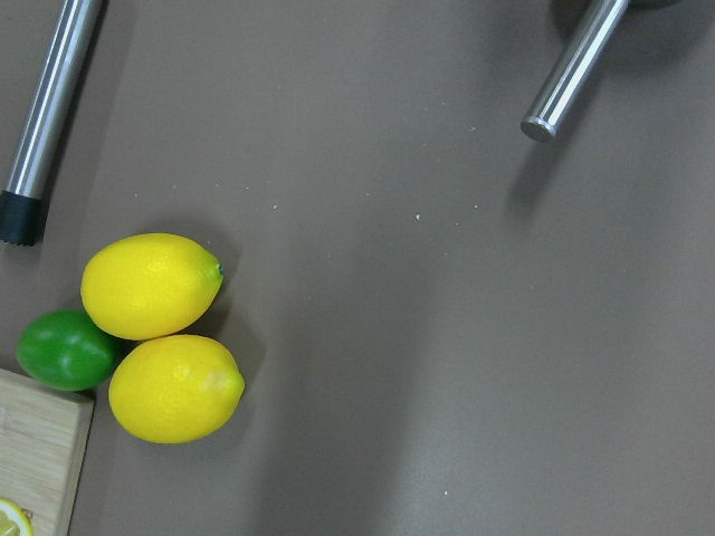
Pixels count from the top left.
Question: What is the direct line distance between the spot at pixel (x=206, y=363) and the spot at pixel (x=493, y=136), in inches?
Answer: ~8.9 in.

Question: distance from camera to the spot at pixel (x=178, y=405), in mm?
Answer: ~300 mm.

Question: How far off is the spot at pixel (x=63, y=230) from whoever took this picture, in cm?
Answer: ~38.6 cm.

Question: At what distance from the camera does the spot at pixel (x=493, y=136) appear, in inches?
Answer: ~12.9 in.

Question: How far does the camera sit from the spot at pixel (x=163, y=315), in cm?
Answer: ~31.4 cm.

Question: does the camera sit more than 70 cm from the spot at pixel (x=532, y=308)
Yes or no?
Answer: No.

